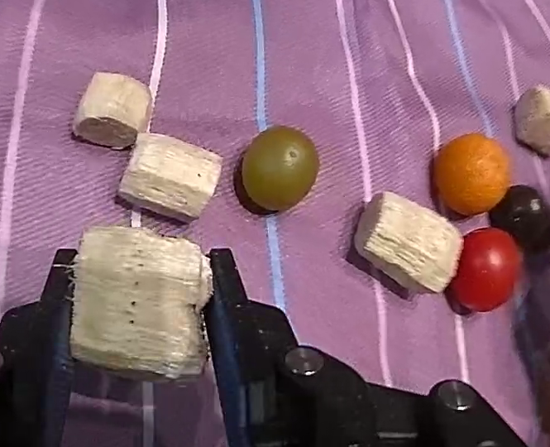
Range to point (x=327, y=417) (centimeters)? 7.4 cm.
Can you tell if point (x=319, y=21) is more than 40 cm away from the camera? No.
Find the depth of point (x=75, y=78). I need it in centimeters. 15.5 cm.
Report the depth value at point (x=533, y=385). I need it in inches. 8.0 in.
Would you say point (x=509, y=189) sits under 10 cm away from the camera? No.
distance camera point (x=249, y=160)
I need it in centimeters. 16.3 cm.
